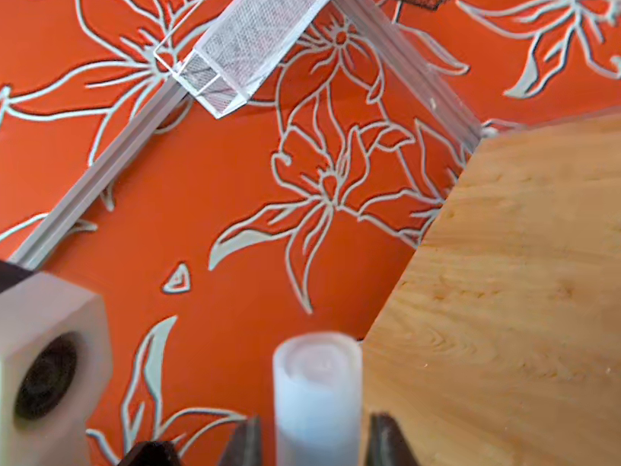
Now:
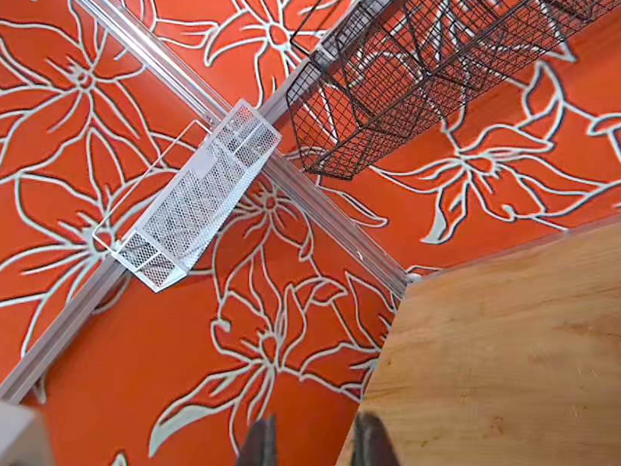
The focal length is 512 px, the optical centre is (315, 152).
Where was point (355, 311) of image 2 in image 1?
[421, 160]
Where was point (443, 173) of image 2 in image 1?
[545, 14]
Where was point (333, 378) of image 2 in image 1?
[392, 222]
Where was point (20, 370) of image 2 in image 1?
[88, 178]
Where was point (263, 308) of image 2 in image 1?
[326, 146]
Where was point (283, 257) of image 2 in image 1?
[350, 98]
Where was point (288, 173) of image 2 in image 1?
[363, 6]
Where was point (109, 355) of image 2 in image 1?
[172, 174]
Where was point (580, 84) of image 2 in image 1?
out of view
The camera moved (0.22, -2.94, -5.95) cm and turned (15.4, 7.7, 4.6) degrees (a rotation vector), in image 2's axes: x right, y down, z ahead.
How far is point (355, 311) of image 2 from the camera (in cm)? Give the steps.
Match in image 1: (421, 160)
Lens distortion: small, but non-square pixels can throw off triangulation
Depth by eye ≈ 92.3 cm
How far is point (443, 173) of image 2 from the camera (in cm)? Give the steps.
Match in image 1: (545, 14)
Lens distortion: small, but non-square pixels can throw off triangulation
Depth by eye ≈ 76.2 cm
